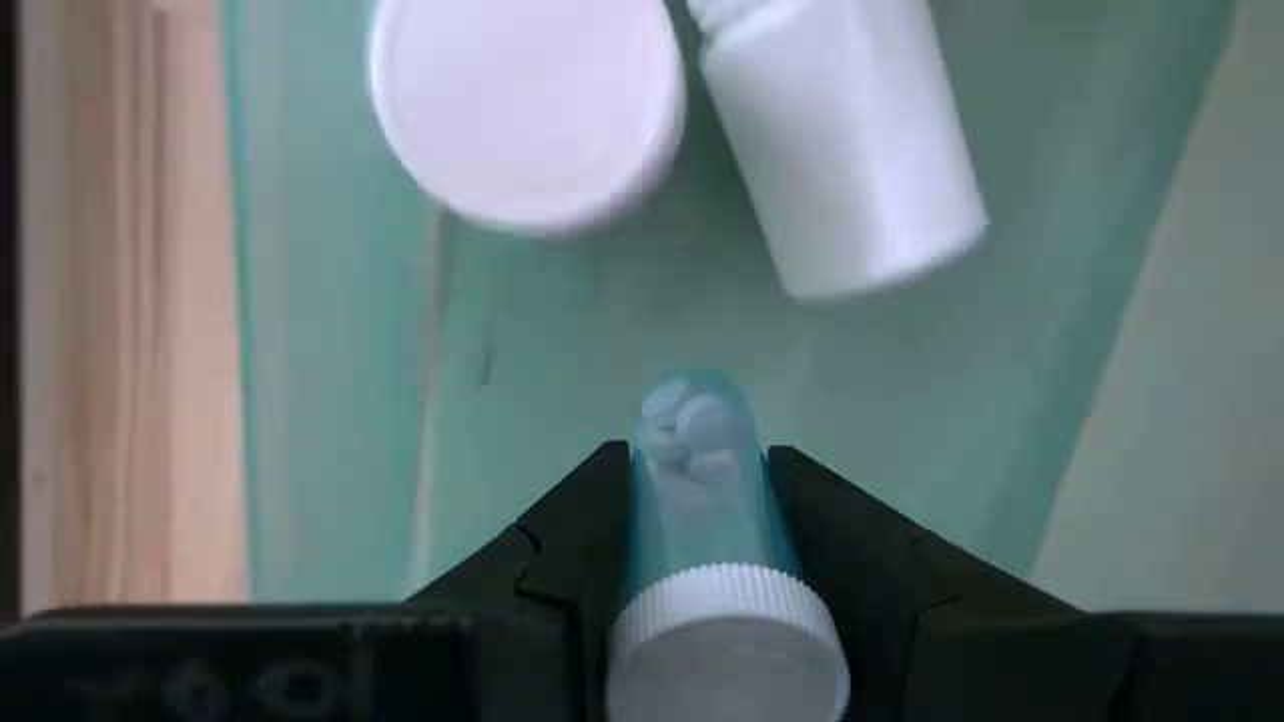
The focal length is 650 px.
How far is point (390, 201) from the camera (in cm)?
14.6
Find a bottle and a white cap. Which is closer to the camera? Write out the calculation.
Bottle: at (823, 69), depth ≈ 10.2 cm
White cap: at (725, 638), depth ≈ 6.5 cm
Comparison: 6.5 < 10.2
Closer to the camera: white cap
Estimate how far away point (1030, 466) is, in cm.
17.2
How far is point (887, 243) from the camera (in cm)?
11.1
